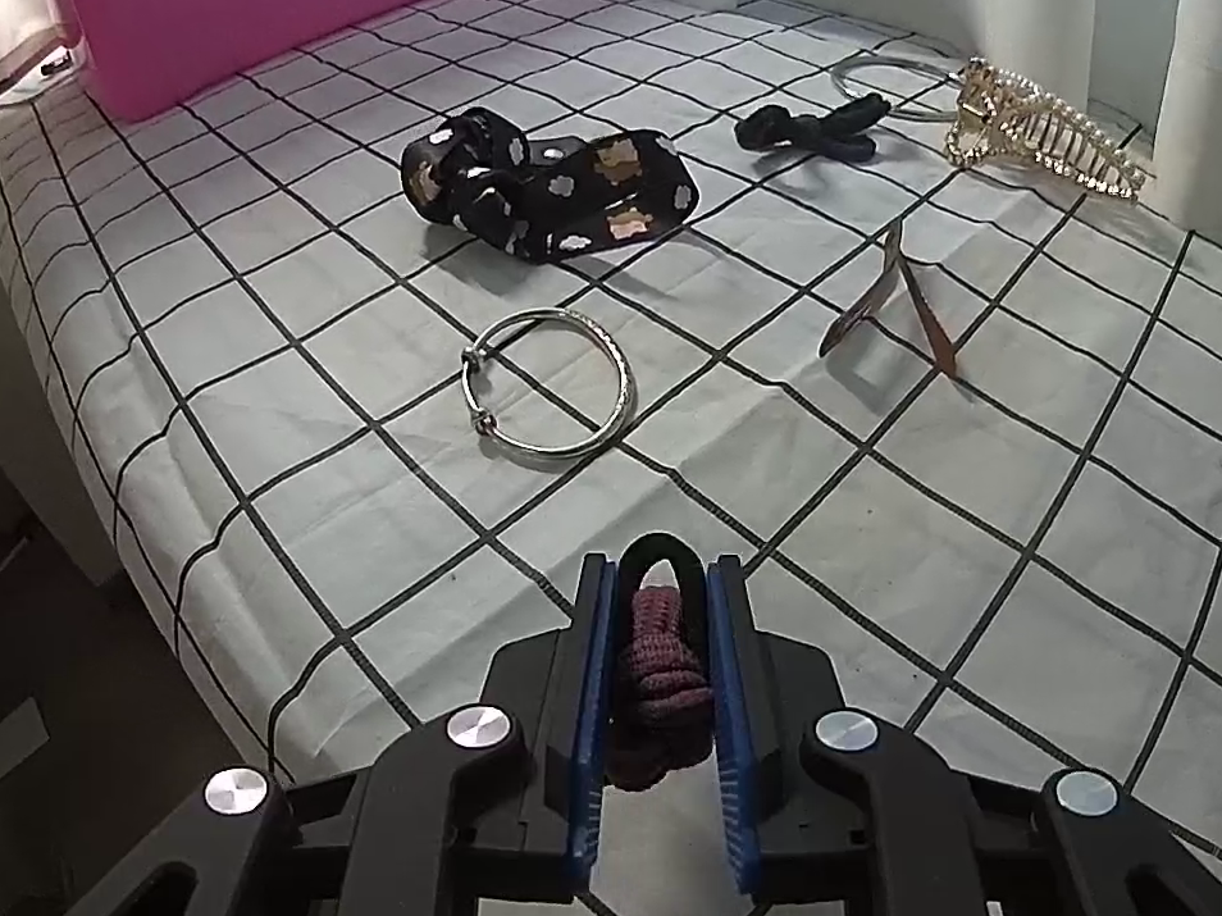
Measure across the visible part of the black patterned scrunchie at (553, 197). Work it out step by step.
True size ≈ 9.6 cm
Edge pixels: (400, 170), (693, 211)
Size in the image = √((693 − 400)² + (211 − 170)²) = 296 px
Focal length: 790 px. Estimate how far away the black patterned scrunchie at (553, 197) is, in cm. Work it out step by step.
Depth = focal length × true size / size in the image = 790 × 9.6 / 296 = 25.6 cm
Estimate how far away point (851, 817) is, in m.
0.07
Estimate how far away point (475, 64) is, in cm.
36.0
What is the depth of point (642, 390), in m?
0.20
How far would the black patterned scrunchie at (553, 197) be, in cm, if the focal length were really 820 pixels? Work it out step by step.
Depth = focal length × true size / size in the image = 820 × 9.6 / 296 = 26.6 cm
